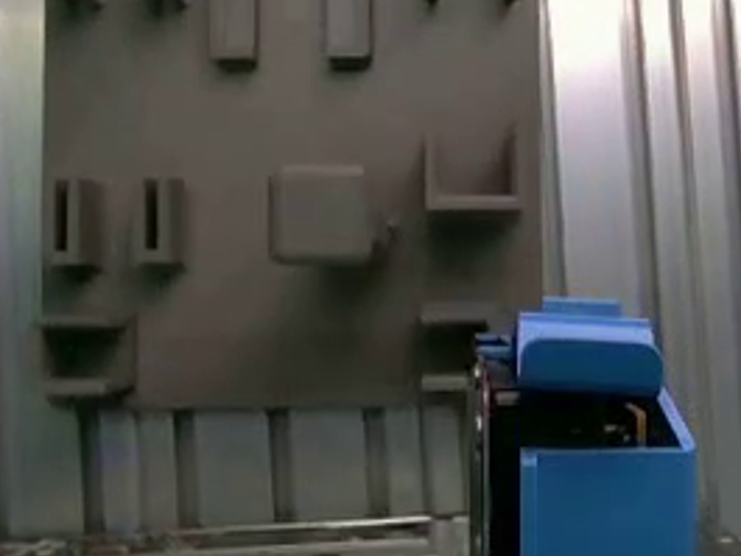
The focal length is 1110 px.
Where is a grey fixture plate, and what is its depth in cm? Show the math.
Location: (295, 76)
Edges: (46, 150), (538, 150)
Size in pixels = 538 - 46 = 492 px
Real size: about 20.3 cm
Depth = focal length * real size / size in pixels = 1110 * 20.3 / 492 = 45.8 cm
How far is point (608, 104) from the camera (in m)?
0.473
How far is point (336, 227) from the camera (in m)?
0.322
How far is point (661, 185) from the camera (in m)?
0.472
